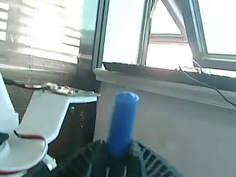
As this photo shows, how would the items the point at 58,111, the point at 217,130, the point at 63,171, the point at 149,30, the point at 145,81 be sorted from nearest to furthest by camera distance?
the point at 63,171 < the point at 58,111 < the point at 217,130 < the point at 145,81 < the point at 149,30

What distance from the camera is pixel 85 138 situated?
775mm

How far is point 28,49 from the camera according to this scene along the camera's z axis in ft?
2.181

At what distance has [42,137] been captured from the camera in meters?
0.196

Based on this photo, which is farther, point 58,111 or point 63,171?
point 58,111

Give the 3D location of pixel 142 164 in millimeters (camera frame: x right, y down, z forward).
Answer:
(9, 29, 110)

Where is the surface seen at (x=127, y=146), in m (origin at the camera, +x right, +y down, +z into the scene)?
(0.004, 0.025, 0.124)

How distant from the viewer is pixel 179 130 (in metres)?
0.560

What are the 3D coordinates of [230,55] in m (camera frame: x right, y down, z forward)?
(0.339, -0.099, 0.846)

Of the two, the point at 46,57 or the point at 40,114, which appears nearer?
the point at 40,114

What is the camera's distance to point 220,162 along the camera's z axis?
0.497m

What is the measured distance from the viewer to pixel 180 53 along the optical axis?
1.013 m

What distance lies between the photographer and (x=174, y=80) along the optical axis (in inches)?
20.92

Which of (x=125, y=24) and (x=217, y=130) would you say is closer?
(x=217, y=130)

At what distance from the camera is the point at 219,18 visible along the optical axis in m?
0.838

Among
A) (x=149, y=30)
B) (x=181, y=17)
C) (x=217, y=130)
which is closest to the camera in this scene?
(x=217, y=130)

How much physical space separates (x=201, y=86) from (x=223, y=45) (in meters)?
0.435

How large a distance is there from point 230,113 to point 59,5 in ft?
1.508

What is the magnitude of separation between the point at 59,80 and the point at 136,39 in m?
0.238

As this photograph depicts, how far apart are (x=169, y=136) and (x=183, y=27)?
49.1cm

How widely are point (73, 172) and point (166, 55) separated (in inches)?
38.16

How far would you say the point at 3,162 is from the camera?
17.6cm
